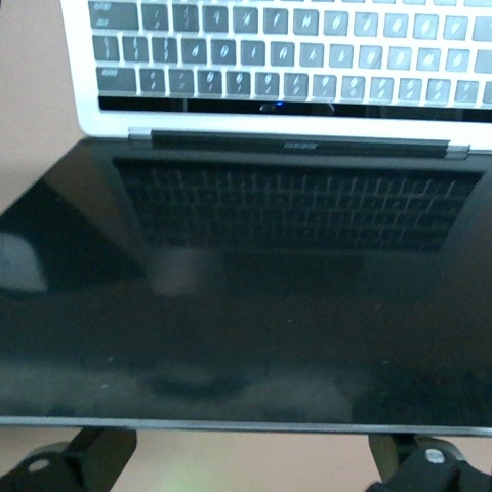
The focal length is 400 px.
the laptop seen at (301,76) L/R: right
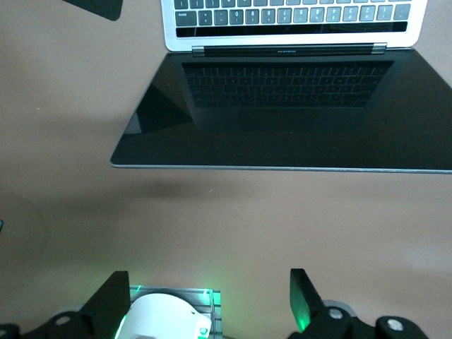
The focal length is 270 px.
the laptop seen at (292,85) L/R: right
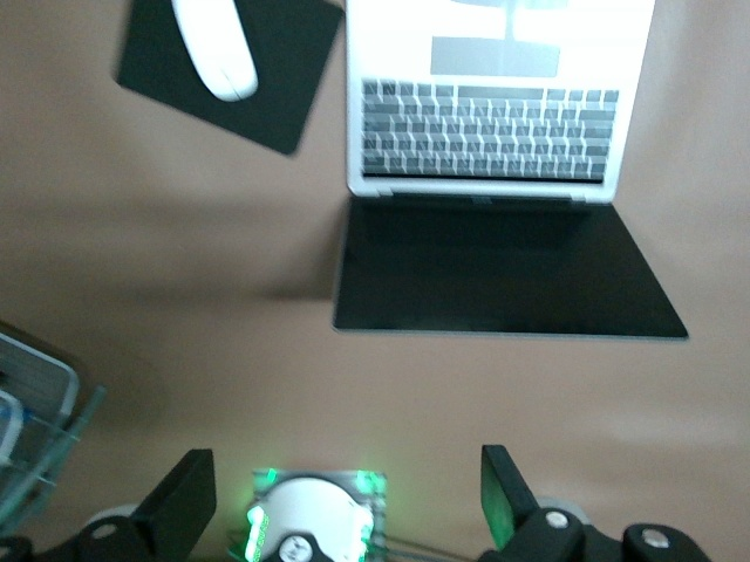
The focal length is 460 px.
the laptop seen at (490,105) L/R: right
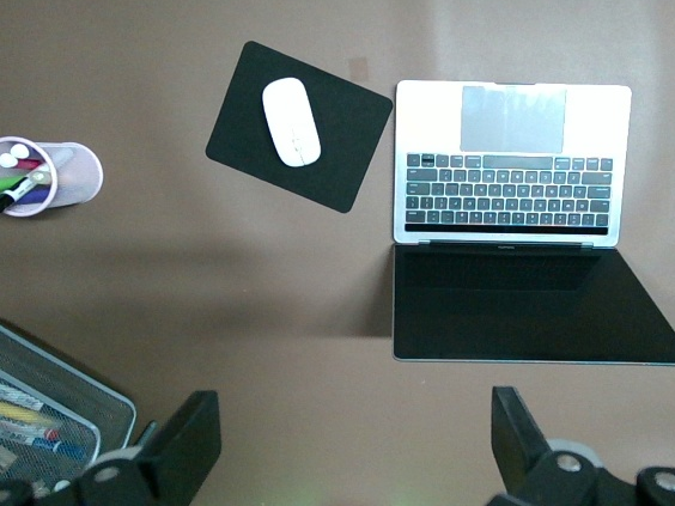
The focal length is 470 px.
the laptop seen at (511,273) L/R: right
